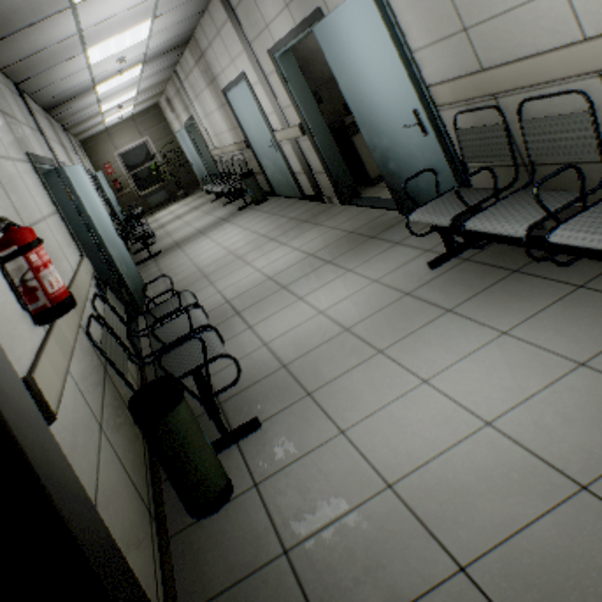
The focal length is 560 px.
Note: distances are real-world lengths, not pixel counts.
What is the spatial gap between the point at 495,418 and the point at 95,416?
1.77 m

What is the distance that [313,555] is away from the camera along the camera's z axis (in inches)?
95.1

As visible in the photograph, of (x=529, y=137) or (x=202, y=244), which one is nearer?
(x=529, y=137)

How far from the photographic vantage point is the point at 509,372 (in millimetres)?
2908

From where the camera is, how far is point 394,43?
390cm

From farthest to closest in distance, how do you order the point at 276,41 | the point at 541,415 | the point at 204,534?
the point at 276,41 > the point at 204,534 > the point at 541,415

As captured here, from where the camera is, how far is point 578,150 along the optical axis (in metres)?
3.21

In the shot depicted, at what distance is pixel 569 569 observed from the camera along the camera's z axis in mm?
1980

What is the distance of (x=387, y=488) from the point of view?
2571 millimetres

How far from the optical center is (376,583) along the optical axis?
7.21ft

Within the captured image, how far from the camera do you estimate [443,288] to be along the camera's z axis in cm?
398

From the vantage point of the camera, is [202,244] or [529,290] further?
[202,244]

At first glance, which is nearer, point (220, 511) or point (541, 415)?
point (541, 415)

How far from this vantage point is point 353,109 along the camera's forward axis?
5.30 metres

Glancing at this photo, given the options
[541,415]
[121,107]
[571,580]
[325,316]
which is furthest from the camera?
[121,107]

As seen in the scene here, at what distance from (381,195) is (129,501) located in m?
5.15

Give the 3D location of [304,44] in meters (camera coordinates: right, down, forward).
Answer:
(0.05, -3.53, 7.34)

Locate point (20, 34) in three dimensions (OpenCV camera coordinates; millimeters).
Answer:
(-2675, -2537, 4693)

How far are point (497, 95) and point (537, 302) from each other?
53.8 inches

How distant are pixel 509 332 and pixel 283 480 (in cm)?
139

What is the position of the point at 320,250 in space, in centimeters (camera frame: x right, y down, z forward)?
(17, -57, 599)

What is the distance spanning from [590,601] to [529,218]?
6.00 ft

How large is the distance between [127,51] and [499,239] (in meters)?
6.61
